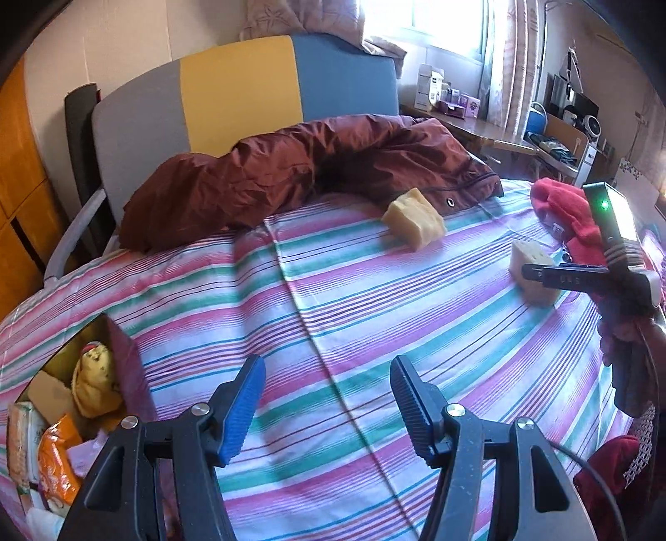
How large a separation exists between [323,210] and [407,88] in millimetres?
1056

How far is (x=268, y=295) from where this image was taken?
0.25 metres

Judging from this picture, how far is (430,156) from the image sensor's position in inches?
13.25

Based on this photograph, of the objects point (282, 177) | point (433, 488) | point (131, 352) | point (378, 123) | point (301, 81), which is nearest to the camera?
point (433, 488)

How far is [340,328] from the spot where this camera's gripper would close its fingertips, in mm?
95

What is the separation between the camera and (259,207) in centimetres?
29.9

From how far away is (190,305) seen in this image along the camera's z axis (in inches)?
9.53

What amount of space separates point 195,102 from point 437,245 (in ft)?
2.64

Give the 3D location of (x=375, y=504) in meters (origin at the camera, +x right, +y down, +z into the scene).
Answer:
(0.033, 0.145, 0.127)

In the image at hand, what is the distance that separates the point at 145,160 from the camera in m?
0.61

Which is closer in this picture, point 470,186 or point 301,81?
point 470,186

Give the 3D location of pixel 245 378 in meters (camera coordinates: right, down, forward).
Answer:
(-0.033, 0.036, 0.097)

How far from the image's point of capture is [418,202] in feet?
0.97

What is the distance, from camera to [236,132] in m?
0.66

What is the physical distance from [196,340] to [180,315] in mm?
39

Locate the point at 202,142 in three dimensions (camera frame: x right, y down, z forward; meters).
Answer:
(-0.397, -0.473, 0.645)

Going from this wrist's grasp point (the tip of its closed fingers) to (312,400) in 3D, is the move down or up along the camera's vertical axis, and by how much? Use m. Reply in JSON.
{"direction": "down", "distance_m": 0.048}

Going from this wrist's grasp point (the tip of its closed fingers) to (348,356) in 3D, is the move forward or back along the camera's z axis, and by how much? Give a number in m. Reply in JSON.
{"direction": "forward", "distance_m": 0.077}

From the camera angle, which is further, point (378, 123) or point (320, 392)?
point (378, 123)

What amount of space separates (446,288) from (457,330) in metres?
0.06

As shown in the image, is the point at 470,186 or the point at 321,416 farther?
the point at 470,186

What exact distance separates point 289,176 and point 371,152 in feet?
0.43

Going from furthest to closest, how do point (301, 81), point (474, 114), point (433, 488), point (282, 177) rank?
point (474, 114)
point (301, 81)
point (282, 177)
point (433, 488)

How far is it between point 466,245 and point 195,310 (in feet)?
1.13

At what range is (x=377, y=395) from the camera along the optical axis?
0.18m

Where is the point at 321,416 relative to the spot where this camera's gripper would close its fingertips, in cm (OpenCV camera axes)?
(-0.4, 5.8, 4.3)

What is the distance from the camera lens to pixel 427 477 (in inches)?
5.44
